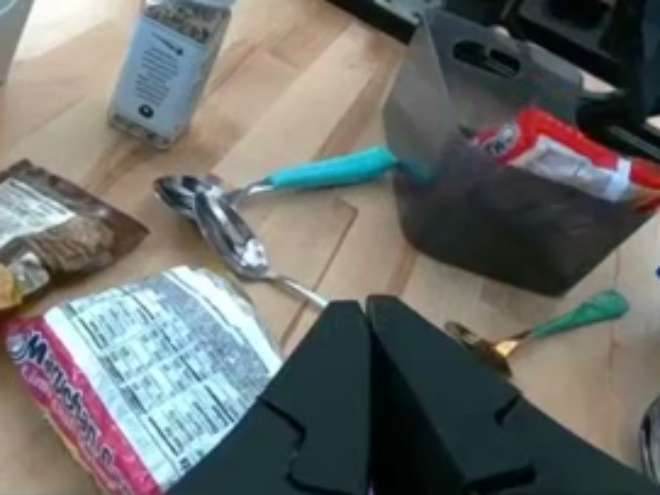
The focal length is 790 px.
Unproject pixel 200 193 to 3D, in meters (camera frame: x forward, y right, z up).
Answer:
(0.410, -0.068, 0.028)

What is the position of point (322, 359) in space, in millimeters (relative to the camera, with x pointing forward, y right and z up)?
(86, -1, -12)

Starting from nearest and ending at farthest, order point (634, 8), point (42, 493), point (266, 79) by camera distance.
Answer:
1. point (42, 493)
2. point (634, 8)
3. point (266, 79)

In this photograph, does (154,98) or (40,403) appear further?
(154,98)

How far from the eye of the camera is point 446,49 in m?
0.547

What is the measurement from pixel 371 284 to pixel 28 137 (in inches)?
8.03

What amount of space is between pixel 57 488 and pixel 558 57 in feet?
1.402

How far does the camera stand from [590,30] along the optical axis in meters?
0.506

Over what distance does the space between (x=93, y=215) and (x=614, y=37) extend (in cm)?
32.7

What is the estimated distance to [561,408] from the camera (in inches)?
17.21

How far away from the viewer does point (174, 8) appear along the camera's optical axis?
0.400m

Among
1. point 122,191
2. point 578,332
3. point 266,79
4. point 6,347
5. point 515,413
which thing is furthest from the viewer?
point 266,79

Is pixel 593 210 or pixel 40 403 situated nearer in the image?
pixel 40 403

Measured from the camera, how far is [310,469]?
6.3 centimetres

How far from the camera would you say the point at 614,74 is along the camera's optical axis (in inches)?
20.38

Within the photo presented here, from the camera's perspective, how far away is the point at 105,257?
1.203 feet

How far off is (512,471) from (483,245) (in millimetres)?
419

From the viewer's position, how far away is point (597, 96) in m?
0.539

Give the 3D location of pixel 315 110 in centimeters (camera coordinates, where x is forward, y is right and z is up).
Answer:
(56.0, -1.1, 9.8)

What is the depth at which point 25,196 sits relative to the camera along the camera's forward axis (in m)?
0.373

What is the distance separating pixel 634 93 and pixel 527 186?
0.282 ft

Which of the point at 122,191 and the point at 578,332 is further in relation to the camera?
the point at 578,332
